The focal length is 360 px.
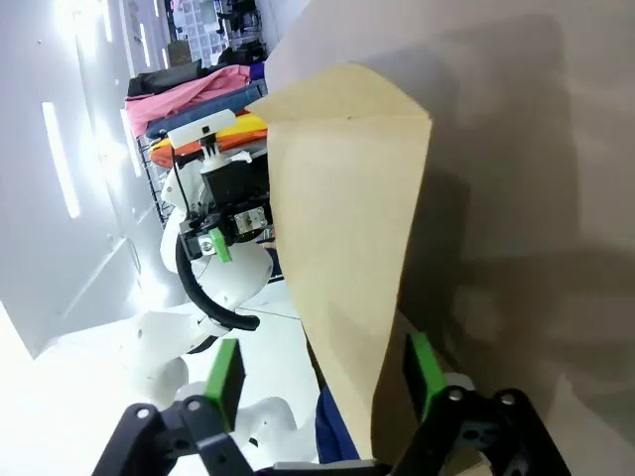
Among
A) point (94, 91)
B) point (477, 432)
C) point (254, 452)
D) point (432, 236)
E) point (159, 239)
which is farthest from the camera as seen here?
point (159, 239)

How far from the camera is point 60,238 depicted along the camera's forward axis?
2.460m

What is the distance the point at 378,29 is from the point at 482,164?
112 mm

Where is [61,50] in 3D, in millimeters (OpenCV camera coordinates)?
(-2731, -2070, 2684)

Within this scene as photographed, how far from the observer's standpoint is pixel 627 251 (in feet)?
0.255

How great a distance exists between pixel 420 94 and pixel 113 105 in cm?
544.7

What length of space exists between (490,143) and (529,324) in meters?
0.080

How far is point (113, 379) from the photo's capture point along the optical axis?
179.1cm

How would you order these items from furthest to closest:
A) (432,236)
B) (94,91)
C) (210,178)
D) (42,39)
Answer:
1. (94,91)
2. (42,39)
3. (210,178)
4. (432,236)

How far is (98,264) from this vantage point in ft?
10.154

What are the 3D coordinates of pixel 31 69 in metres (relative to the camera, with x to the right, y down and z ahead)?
(-2.520, -1.539, 2.132)

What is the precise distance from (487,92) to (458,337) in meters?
0.147

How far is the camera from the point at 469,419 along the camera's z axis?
3.38 inches

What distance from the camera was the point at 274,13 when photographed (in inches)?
175.51

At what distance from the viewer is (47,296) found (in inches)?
81.85

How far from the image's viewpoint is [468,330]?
0.636 feet

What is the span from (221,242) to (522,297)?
244 mm

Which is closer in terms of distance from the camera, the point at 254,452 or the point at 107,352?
the point at 254,452

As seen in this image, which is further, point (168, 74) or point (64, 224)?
point (64, 224)

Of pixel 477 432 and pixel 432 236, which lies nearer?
pixel 477 432

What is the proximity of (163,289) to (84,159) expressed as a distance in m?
2.176

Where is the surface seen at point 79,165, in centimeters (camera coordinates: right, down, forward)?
(-245.5, -82.4, 305.7)

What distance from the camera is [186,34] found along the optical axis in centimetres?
600.1
